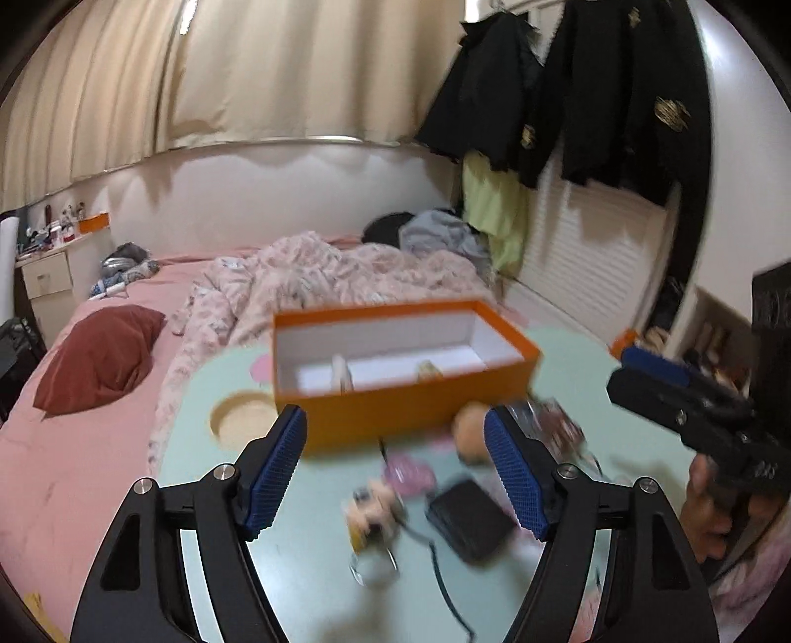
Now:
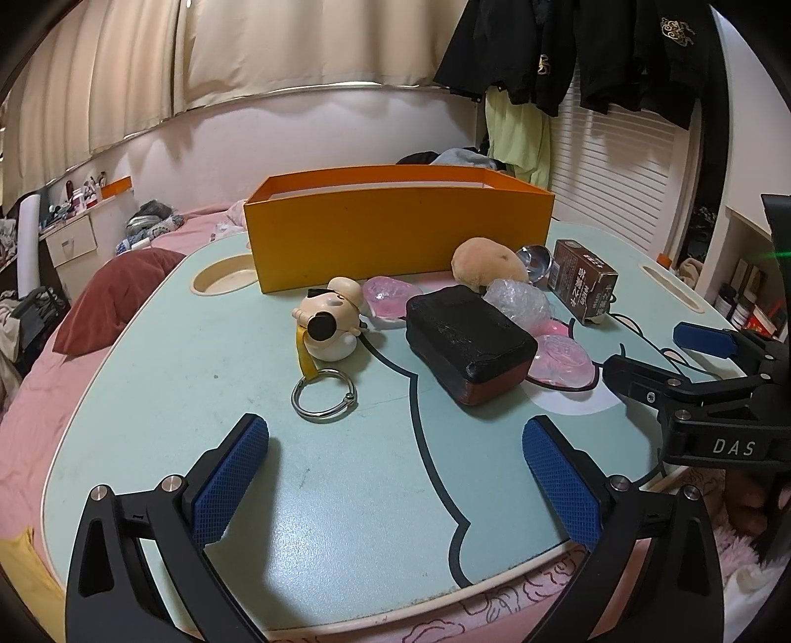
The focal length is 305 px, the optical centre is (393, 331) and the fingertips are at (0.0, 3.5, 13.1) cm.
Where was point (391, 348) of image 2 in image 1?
[413, 522]
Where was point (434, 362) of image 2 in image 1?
[450, 542]
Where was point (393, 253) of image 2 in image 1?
[404, 424]
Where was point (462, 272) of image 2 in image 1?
[463, 451]
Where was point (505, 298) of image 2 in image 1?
[497, 488]
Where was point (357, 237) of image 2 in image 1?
[376, 417]
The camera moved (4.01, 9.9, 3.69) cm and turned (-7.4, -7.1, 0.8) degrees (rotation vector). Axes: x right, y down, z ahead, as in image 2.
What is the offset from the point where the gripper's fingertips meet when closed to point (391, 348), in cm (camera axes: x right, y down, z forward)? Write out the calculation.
In image 1: (413, 522)
Lens distortion: too large to triangulate
Estimated depth ≈ 15.8 cm
Right of the camera = (x - centre x) * depth / focal length = (391 - 393) * 15.8 / 305 = -0.1 cm
Down from the camera = (y - centre y) * depth / focal length = (348 - 331) * 15.8 / 305 = 0.9 cm
From the fingertips = (right, down, depth) - fingertips = (-0.1, 0.9, 15.8) - (0.0, 3.5, 13.1) = (-0.1, -2.6, 2.7) cm
If I closed now, would that point be between the fingertips? no
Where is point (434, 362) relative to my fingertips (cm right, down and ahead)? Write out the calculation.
In image 1: (450, 542)
Lens distortion: too large to triangulate
Estimated depth ≈ 13.0 cm
Right of the camera = (x - centre x) * depth / focal length = (434 - 393) * 13.0 / 305 = 1.7 cm
Down from the camera = (y - centre y) * depth / focal length = (362 - 331) * 13.0 / 305 = 1.3 cm
From the fingertips = (right, down, depth) - fingertips = (1.7, 1.3, 13.0) - (0.0, 3.5, 13.1) = (1.7, -2.2, -0.1) cm
If I closed now, would that point be between the fingertips? no
